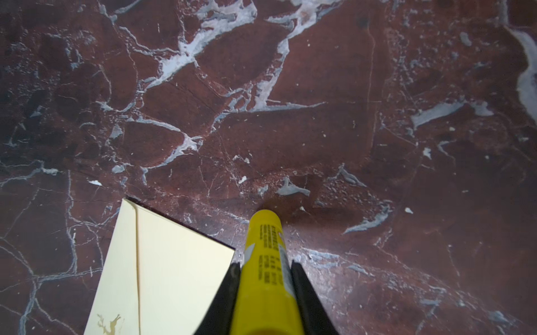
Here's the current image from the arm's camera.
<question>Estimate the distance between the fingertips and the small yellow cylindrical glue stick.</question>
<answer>about 0.036 m</answer>
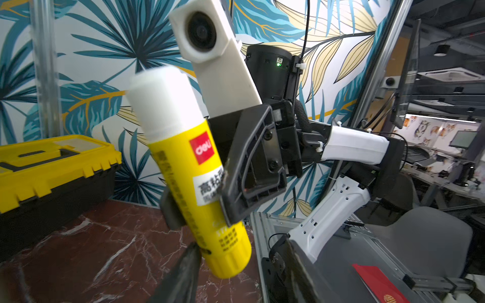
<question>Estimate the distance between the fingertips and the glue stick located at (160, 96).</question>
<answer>about 0.082 m</answer>
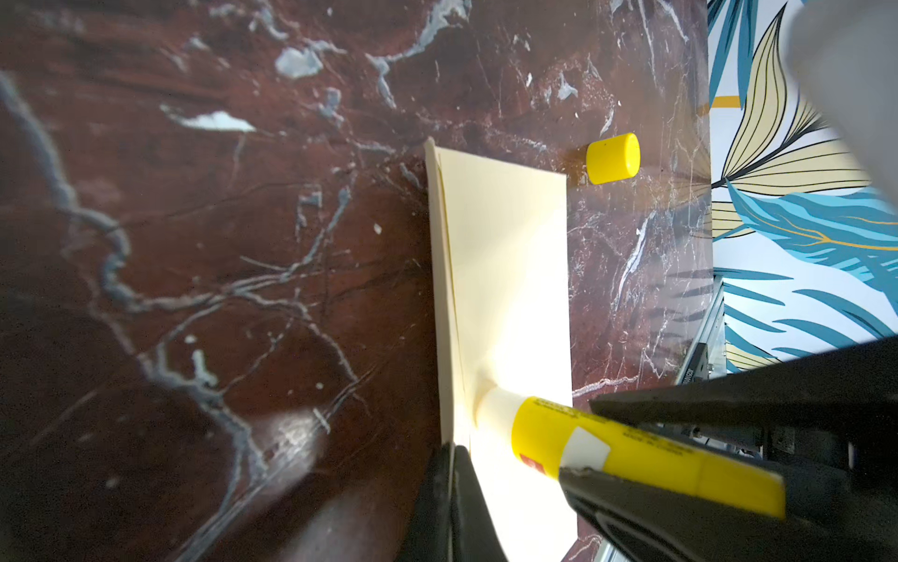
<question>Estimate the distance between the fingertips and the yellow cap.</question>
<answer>about 0.189 m</answer>
